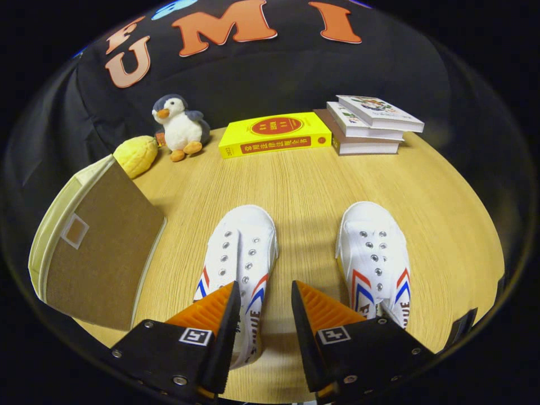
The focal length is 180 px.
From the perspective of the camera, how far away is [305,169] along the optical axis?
35.1 cm

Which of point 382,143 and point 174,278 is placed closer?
point 174,278

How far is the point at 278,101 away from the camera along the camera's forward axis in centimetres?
58.4

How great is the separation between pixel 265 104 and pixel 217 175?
0.417m

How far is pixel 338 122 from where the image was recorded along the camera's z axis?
402 millimetres

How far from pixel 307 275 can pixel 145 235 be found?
0.838 feet

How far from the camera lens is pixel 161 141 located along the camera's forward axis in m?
0.462

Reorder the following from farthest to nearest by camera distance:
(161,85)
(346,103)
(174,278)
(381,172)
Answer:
(161,85), (346,103), (381,172), (174,278)

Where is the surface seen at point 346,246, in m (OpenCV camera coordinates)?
(0.082, 0.053, 0.179)

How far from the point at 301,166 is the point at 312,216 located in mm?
144

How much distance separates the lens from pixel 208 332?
0.208 ft

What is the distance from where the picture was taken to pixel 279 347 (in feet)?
0.426

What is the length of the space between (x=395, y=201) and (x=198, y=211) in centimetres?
33.8

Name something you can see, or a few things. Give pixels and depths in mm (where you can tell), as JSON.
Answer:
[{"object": "toy penguin", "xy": [179, 128], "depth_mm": 418}, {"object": "desk", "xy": [304, 180], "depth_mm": 327}, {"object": "yellow book", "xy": [274, 135], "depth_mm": 402}, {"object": "storage box", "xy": [95, 259]}, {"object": "yellow plush", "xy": [136, 156], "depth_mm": 416}]

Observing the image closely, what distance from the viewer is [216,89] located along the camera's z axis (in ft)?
1.788

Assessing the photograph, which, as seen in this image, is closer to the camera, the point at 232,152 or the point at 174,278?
the point at 174,278

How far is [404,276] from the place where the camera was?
132 millimetres

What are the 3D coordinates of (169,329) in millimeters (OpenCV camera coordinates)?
(-49, 71, 59)
